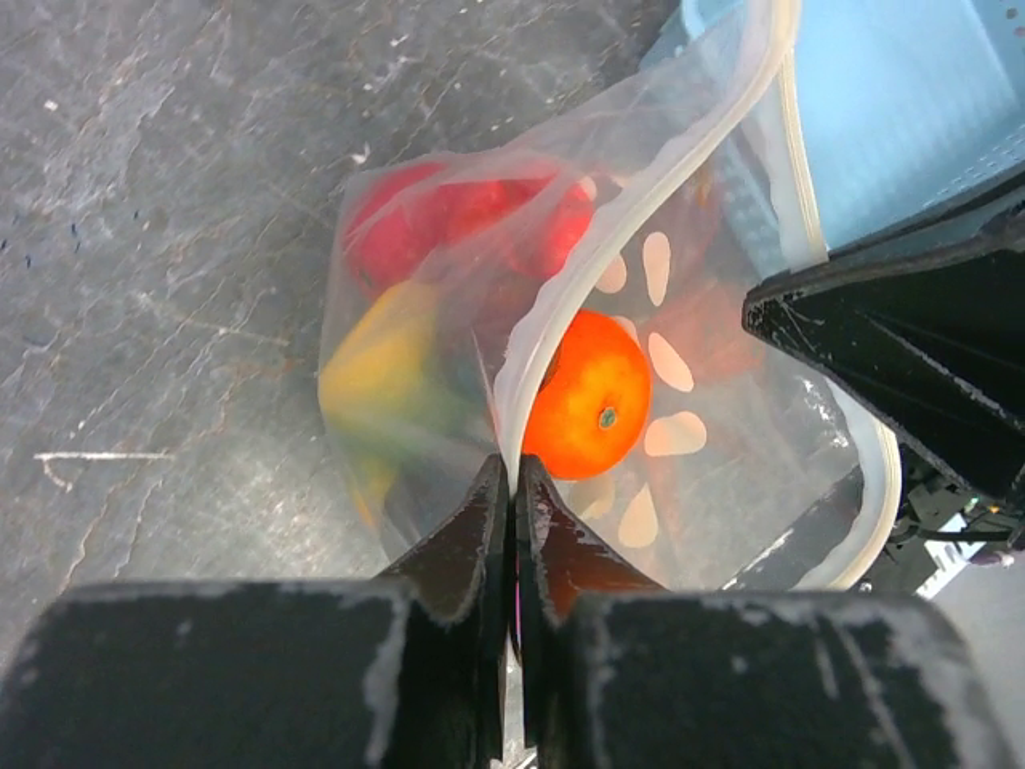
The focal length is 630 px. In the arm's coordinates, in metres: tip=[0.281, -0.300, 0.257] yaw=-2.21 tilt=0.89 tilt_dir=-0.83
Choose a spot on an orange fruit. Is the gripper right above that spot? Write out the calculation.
Orange fruit: pixel (588, 393)
Where the gripper would land: (424, 410)
Gap right in the picture ≈ 0.053 m
Gap up in the picture ≈ 0.014 m
Picture right, in the arm's axes = (cos(yaw), sin(yaw)) = (cos(-2.21), sin(-2.21)) = (-0.597, -0.803)
Picture up, in the arm's axes = (-sin(yaw), cos(yaw)) = (0.803, -0.597)
Move = gap right × picture right + gap up × picture up = 0.053 × (-0.597, -0.803) + 0.014 × (0.803, -0.597) = (-0.020, -0.051) m
Goal = tip + move = (0.281, -0.300) + (-0.020, -0.051) = (0.261, -0.351) m
Distance to move = √((-0.020)² + (-0.051)²) = 0.055 m
Lined up (within 0.02 m)? 0.055 ≥ 0.02, so no
